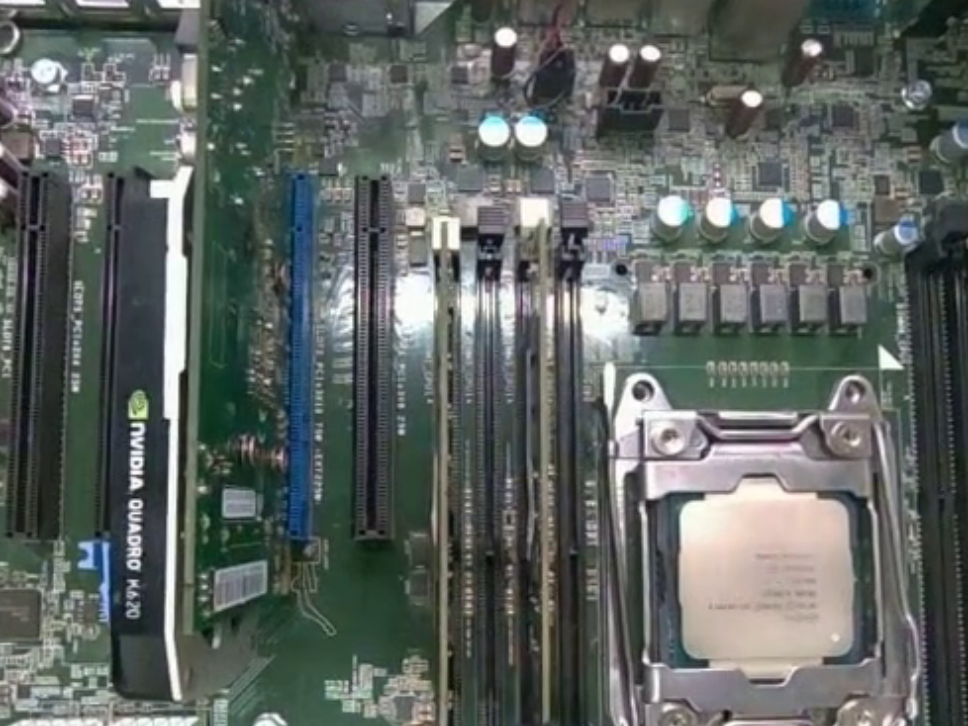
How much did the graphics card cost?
I can't tell its price from the photo.
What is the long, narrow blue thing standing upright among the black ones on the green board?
It's a blue expansion slot on a computer motherboard.
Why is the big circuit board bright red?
It isn't red; the board is green.
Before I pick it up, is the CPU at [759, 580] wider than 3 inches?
Nope
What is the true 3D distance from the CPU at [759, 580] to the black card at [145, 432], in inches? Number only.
5.5
